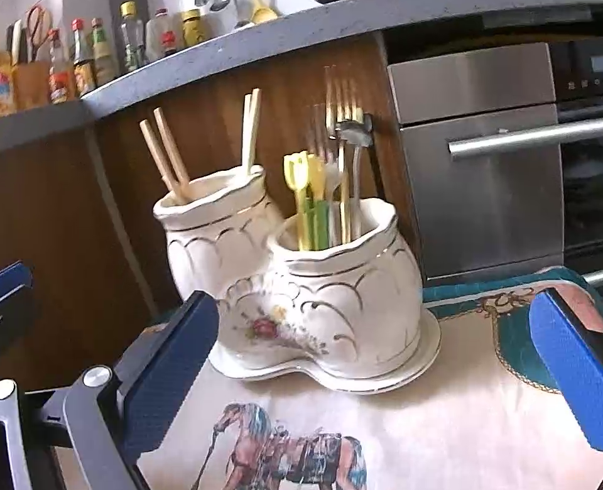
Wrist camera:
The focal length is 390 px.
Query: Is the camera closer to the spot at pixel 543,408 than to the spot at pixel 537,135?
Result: yes
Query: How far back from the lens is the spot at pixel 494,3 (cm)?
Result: ~31.5cm
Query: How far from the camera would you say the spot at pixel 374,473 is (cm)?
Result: ~19.1cm
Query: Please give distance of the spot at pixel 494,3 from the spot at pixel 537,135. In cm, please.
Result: ~15.7cm
